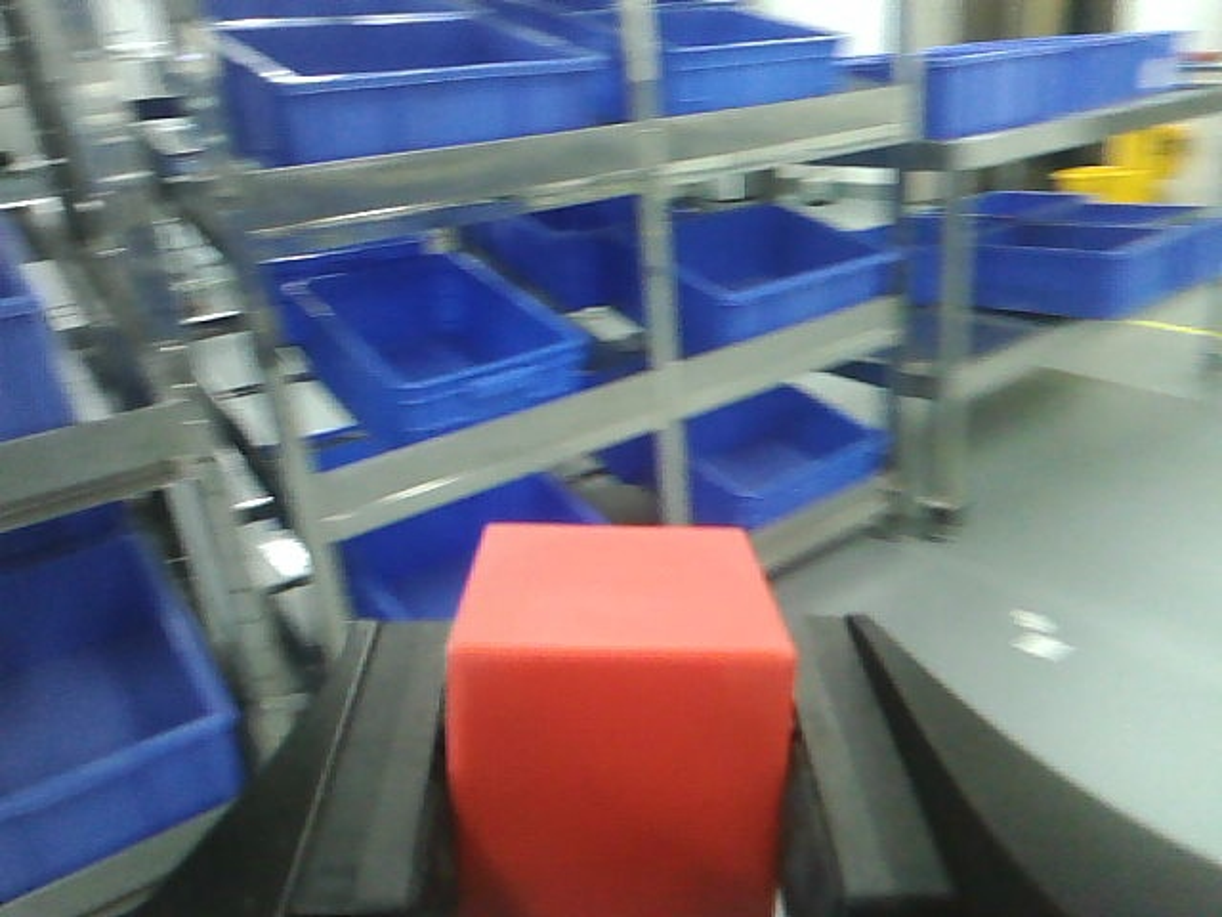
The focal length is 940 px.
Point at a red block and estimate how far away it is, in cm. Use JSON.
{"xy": [621, 677], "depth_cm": 8.5}
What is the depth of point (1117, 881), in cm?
6.4
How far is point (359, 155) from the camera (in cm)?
118.3
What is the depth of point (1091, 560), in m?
2.022
